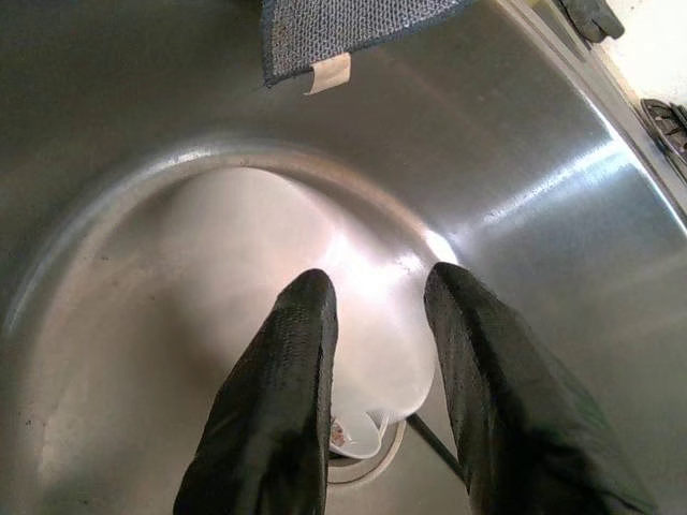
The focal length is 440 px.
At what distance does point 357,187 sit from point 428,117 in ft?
0.219

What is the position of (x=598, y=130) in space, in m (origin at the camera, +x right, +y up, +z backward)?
(0.166, 0.080, -0.281)

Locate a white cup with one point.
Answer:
(360,438)

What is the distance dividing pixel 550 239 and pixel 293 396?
29.5 centimetres

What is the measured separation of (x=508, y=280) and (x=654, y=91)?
0.620ft

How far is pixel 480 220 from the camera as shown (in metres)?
0.326

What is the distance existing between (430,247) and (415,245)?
1.2cm

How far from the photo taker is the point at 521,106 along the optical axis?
0.281 m

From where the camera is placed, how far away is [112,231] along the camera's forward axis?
0.226 metres

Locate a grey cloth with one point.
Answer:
(344, 27)

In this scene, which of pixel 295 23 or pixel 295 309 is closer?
pixel 295 309

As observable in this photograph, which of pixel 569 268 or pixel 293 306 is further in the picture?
pixel 569 268

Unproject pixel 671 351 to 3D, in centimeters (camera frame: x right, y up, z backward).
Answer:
(20.7, -6.2, -27.2)

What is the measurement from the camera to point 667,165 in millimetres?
292

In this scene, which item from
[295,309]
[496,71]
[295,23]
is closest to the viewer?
[295,309]

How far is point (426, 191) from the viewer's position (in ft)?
1.044

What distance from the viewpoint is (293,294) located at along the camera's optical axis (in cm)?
8.3

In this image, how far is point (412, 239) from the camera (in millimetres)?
324

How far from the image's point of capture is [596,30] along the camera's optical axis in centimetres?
31.1
